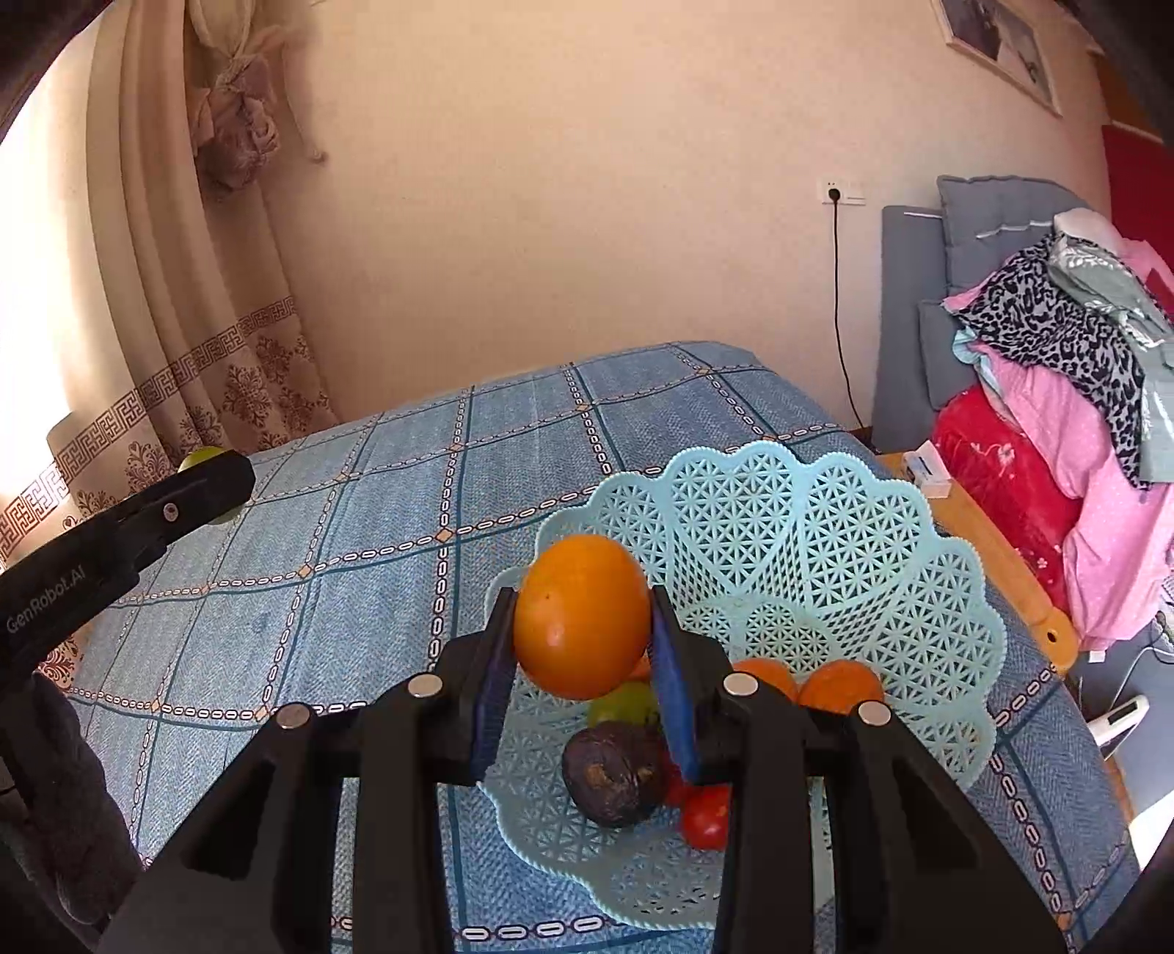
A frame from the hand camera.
the orange near (585, 601) breadth: 3.2 centimeters.
Distance (the dark brown fruit near (613, 773), the orange near (585, 601)): 7.9 centimeters.
